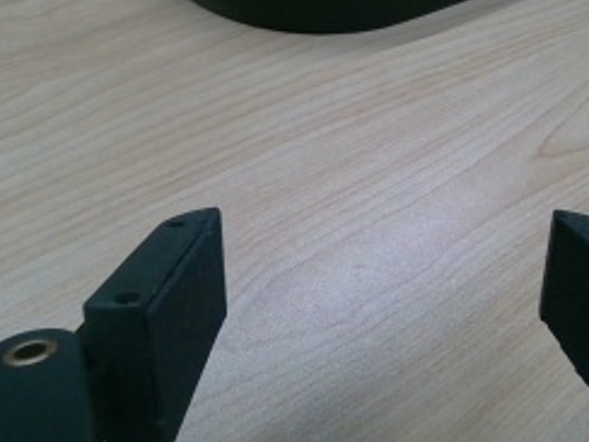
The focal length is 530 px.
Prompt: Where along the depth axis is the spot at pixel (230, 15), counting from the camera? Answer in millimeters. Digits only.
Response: 229

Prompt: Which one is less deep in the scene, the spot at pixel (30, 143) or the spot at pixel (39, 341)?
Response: spot at pixel (39, 341)

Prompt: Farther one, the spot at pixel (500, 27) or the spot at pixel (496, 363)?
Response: spot at pixel (500, 27)

